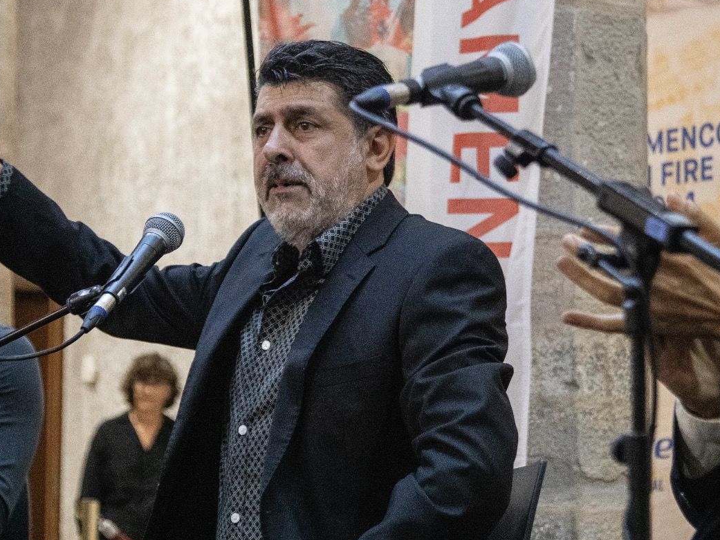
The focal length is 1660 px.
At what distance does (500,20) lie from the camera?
3.68 m

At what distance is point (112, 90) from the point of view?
9.06 m

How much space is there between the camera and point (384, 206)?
9.44 ft

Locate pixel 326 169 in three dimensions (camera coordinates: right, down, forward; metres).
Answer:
(-0.06, -0.17, 2.83)

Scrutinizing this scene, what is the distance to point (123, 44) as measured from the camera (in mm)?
9046

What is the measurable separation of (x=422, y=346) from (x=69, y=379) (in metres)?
6.79

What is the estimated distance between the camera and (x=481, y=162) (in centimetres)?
363

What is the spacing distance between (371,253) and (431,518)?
53 cm

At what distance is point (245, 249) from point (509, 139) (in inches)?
49.1

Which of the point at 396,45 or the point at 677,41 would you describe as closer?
the point at 396,45

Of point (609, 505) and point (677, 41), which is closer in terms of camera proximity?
point (609, 505)

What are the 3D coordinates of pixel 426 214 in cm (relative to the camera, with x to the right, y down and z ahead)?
(15, -12, 368)

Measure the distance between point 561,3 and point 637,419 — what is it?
2.23 meters

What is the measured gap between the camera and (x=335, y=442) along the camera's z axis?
2.63m

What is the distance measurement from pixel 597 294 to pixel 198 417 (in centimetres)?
107

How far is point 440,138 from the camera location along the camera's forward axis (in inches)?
144

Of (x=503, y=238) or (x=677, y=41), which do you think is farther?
(x=677, y=41)

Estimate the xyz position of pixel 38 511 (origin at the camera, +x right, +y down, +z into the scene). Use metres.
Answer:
(-1.78, 1.34, 9.27)

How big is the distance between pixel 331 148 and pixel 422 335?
1.33 feet

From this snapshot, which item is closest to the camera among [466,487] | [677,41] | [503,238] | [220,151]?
[466,487]

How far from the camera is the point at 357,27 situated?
3860 millimetres

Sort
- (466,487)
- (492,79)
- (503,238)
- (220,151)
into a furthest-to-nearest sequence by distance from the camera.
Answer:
(220,151) > (503,238) > (466,487) > (492,79)

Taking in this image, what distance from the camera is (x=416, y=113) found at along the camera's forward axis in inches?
146
